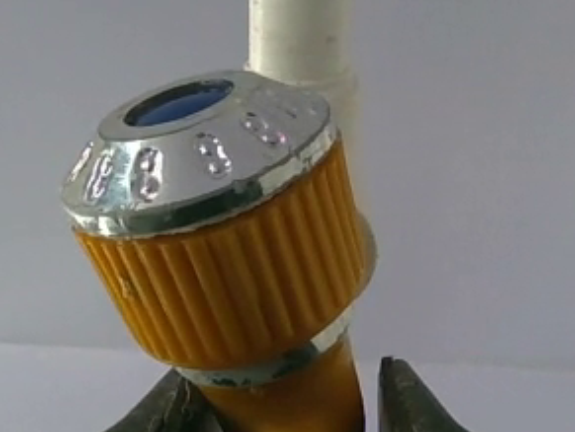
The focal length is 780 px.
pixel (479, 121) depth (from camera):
673 mm
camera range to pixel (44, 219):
812 mm
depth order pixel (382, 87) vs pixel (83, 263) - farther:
pixel (83, 263)
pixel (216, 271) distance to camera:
96 mm
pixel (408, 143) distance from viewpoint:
698 mm
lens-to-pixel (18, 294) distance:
910 mm
